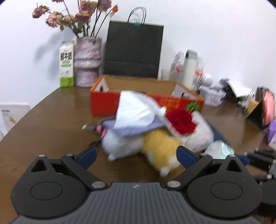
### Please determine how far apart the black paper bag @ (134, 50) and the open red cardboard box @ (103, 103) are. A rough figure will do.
Approximately 34 cm.

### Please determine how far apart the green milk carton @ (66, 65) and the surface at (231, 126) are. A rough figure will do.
Approximately 74 cm.

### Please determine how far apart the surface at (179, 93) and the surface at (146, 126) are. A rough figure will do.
Approximately 37 cm.

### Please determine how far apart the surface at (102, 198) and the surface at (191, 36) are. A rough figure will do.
Approximately 79 cm.

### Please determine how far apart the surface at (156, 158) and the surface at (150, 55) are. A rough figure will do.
Approximately 48 cm.

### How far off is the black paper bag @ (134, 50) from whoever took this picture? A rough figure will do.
Looks like 52 cm.

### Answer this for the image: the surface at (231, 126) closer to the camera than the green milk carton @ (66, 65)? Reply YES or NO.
YES

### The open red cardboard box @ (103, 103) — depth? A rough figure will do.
I'd say 31 cm.

